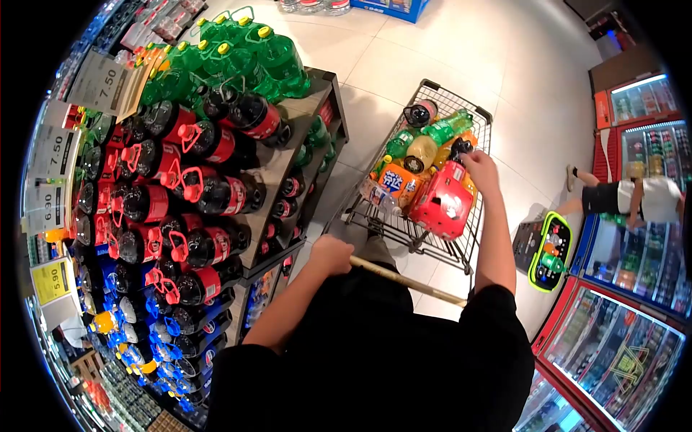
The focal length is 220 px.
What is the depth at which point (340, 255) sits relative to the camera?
22.36 inches

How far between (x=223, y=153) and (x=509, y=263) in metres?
0.746

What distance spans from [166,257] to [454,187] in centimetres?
91.9

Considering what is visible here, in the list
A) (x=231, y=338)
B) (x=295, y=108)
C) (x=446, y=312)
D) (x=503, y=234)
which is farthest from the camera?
(x=231, y=338)

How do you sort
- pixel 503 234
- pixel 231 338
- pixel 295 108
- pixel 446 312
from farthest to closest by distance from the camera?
pixel 231 338 > pixel 295 108 > pixel 446 312 > pixel 503 234

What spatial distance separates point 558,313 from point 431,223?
1928 mm

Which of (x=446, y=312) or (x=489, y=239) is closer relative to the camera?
(x=489, y=239)

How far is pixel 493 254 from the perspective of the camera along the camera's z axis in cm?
42.7

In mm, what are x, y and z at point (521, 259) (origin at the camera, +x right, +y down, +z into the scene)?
(1182, 206, 1310)

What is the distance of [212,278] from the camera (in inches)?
20.48

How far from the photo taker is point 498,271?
16.34 inches

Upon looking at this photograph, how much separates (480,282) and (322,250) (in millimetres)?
388

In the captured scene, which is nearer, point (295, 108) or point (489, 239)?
point (489, 239)

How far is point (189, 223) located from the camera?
492mm

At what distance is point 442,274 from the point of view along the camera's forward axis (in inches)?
59.28

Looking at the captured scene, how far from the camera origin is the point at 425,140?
789mm

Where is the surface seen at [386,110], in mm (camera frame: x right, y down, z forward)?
(190, -879, 1444)

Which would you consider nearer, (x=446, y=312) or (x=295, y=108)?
(x=446, y=312)

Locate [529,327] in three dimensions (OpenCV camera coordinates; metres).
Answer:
(1.622, 0.924, 1.528)

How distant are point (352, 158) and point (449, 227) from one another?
1.032 metres

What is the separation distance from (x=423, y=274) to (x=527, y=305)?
45.62 inches

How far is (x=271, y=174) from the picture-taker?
0.676 metres

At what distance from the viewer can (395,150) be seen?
82.7 centimetres
